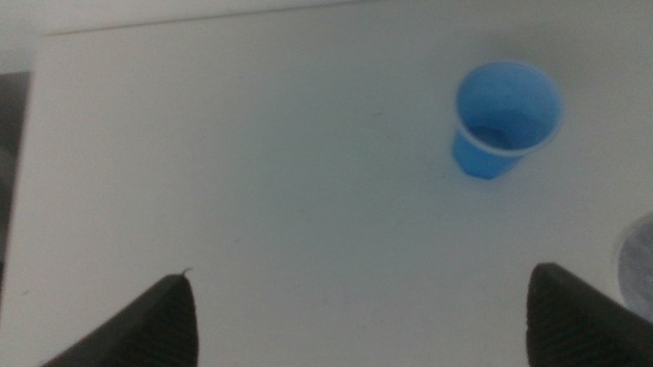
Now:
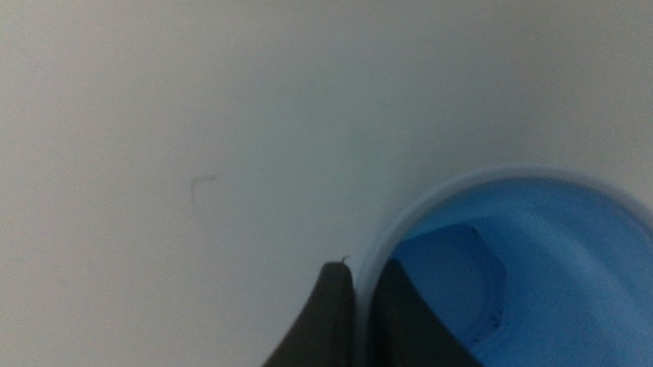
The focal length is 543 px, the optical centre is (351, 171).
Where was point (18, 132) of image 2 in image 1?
[294, 111]
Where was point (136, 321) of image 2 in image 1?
[346, 178]
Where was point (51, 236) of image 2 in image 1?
[309, 148]
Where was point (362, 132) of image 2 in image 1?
[433, 101]
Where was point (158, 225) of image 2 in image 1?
[352, 141]
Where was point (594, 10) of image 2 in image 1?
[524, 49]
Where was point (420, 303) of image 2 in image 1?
on the gripper
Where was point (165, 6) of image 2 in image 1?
[349, 62]
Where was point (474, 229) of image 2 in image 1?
[485, 131]
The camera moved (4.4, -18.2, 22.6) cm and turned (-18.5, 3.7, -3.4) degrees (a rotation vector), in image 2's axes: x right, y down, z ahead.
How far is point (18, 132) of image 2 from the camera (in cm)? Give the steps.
In image 1: (294, 111)
Lens distortion: small
Without the rotation = (294, 111) rotated by (18.5, -3.7, 3.4) degrees = (260, -86)
Disparity in x = 260 - 18 = 242 px
Pixels from centre = 260 - 351 = -91 px
Depth = (focal length * move right - pixels from centre * move ahead) / disparity = (543 * 4.4 - (-91) * 22.6) / 242 = (2389.2 - (-2056.6)) / 242 = 4445.8 / 242 = 18.4 cm
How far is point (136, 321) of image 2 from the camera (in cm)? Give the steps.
In image 1: (346, 178)
Lens distortion: small
Without the rotation = (346, 178) rotated by (18.5, -3.7, 3.4) degrees = (314, -5)
Disparity in y = -5 - 321 = -326 px
Pixels from centre = -5 - 171 = -176 px
Depth = (focal length * move down - pixels from centre * move ahead) / disparity = (543 * (-18.2) - (-176) * 22.6) / (-326) = (-9882.6 - (-3977.6)) / (-326) = -5905 / (-326) = 18.1 cm
